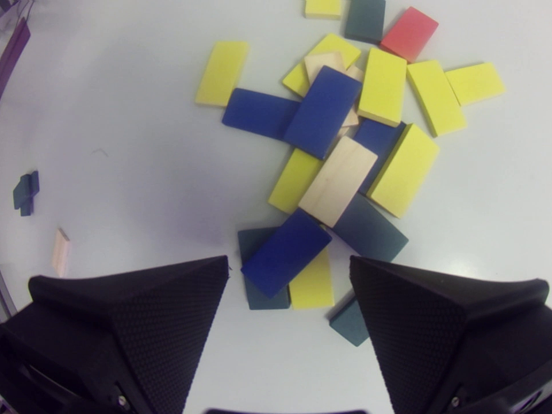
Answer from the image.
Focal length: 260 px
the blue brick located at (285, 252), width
That'd be about 21 mm.
